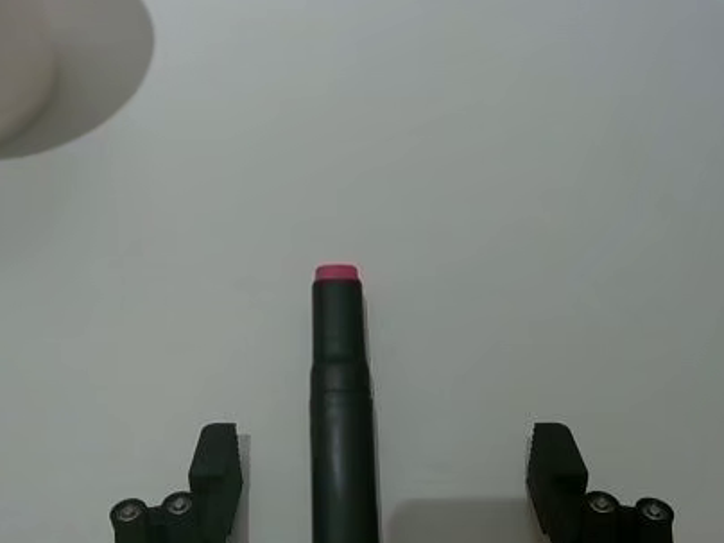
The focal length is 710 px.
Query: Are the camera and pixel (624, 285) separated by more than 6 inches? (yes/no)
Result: Yes
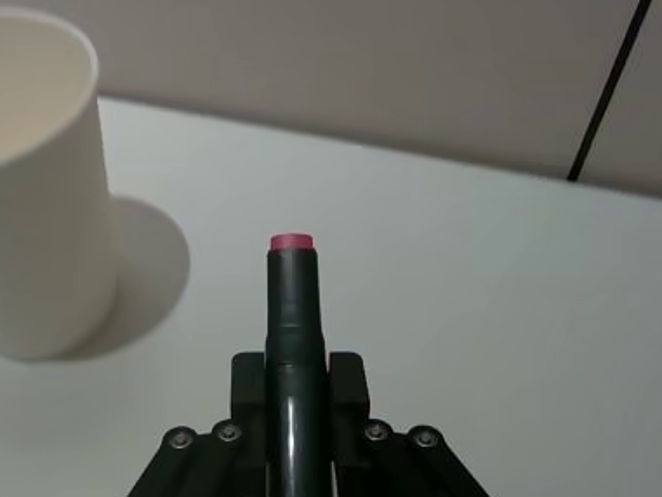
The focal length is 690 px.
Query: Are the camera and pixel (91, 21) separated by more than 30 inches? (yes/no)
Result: No
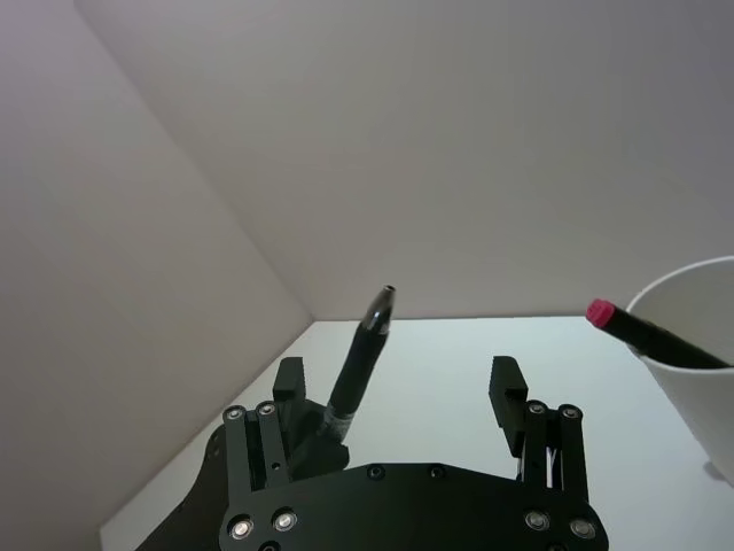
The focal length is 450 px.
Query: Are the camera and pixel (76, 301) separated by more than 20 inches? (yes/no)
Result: Yes
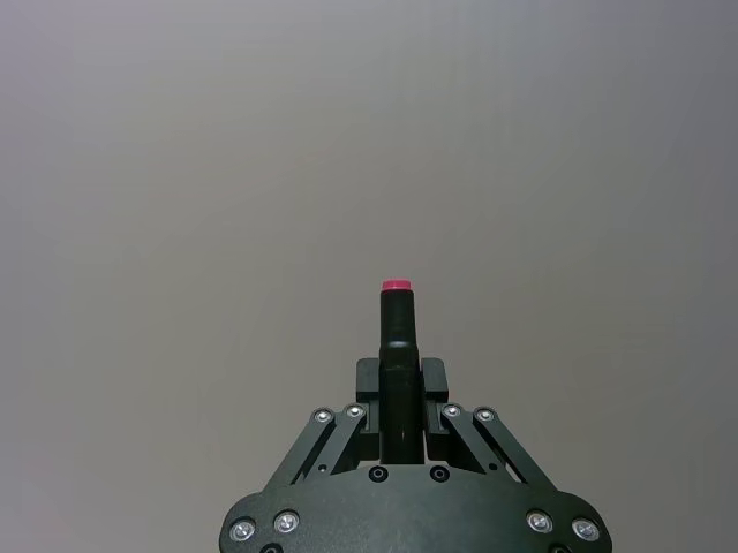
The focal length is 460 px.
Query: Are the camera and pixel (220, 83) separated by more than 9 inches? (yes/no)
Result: Yes
